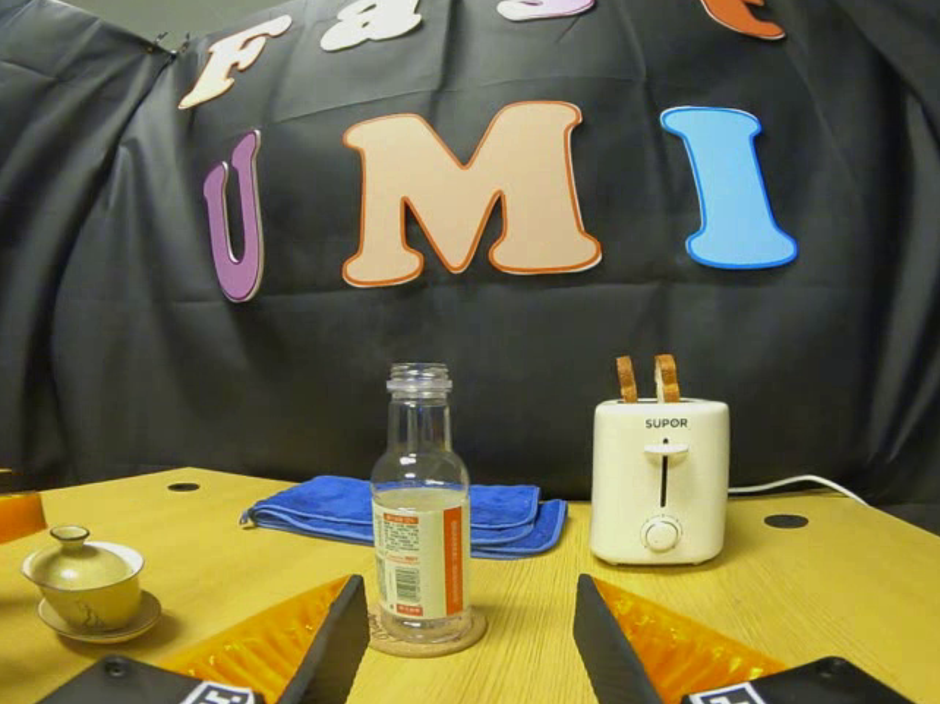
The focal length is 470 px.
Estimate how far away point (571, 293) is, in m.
0.606
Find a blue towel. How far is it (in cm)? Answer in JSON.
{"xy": [321, 507], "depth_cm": 51.8}
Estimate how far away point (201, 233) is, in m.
0.730
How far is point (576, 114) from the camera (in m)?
0.582
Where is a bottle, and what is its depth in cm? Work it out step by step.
Pixel: (418, 477)
Opposite edges: (372, 504), (468, 502)
Span in pixels = √((468 − 372)² + (504 − 502)²) = 96 px
Actual span ≈ 5.6 cm
Distance from the camera = focal length × actual span / span in pixels = 470 × 5.6 / 96 = 27.4 cm
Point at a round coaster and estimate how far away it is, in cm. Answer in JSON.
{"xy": [385, 643], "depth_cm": 25.5}
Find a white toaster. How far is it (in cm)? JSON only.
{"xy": [659, 441], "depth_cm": 36.7}
